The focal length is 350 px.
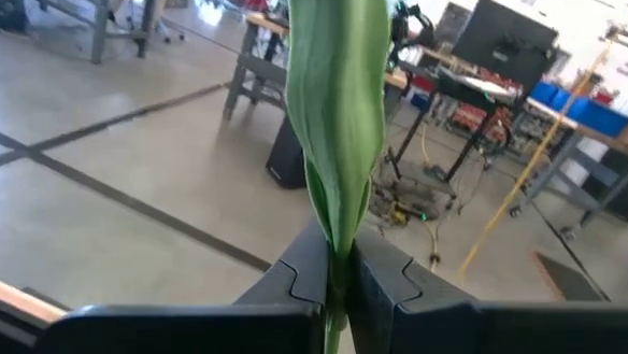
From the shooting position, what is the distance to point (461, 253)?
7.863 feet

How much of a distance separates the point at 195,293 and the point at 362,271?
143.2cm

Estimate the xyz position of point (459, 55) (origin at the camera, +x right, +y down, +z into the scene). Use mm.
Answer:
(1042, -870, 2506)

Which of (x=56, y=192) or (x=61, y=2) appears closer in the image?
(x=56, y=192)

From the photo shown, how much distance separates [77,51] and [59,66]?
41.8 cm

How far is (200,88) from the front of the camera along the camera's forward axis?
124.08 inches

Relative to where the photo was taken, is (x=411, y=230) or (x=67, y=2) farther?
(x=67, y=2)

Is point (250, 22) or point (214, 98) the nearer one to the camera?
point (250, 22)

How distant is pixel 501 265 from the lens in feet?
8.07

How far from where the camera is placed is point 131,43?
136.37 inches

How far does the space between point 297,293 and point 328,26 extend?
5.6 centimetres

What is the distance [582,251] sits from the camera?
3174 mm

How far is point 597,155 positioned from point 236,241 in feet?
11.31

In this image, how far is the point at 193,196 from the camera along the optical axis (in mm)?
1847

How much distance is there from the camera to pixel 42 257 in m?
1.24

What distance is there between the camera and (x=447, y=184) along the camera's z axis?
9.858 ft

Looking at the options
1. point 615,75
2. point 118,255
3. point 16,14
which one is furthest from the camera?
point 615,75

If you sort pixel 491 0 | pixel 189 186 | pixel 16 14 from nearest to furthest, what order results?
pixel 189 186 → pixel 491 0 → pixel 16 14

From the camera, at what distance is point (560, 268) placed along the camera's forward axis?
9.037ft

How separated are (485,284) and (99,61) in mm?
3325

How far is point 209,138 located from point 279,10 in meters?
1.08

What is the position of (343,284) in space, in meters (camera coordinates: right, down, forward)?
(0.007, 0.027, 0.089)

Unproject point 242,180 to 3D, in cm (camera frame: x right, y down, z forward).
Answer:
(-44.1, 1.9, 215.5)
